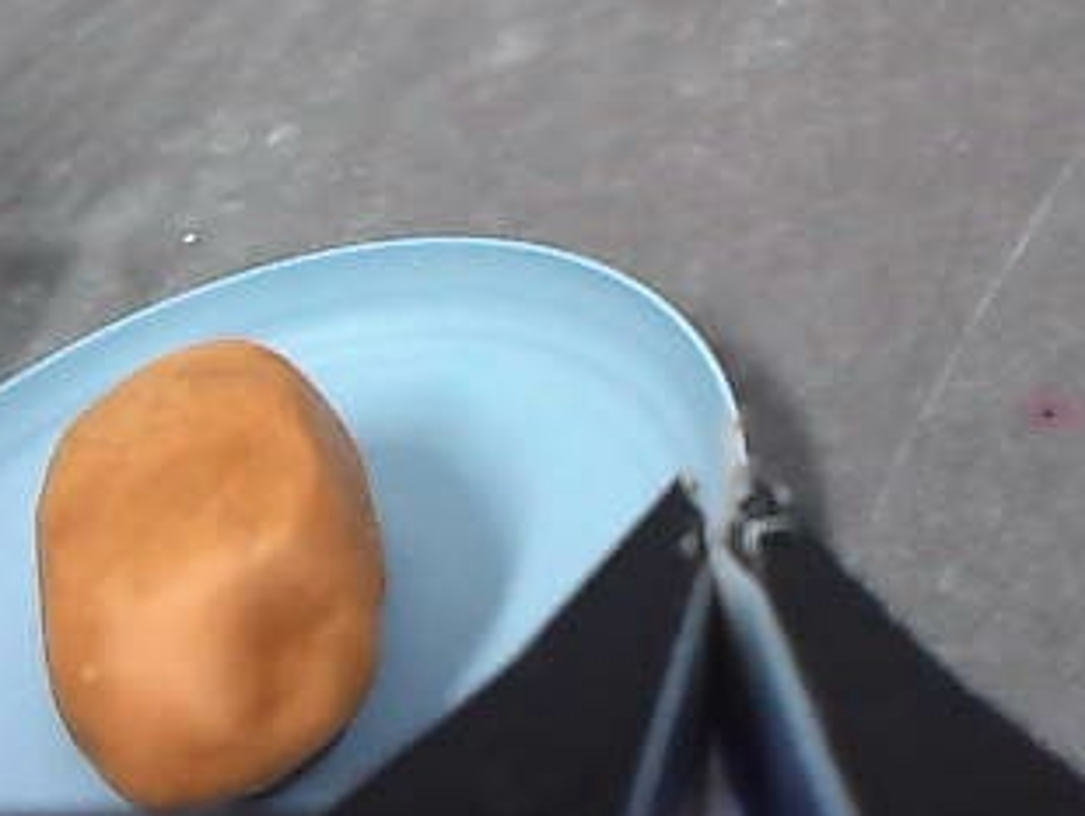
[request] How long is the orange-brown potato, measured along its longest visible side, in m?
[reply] Approximately 0.078 metres.
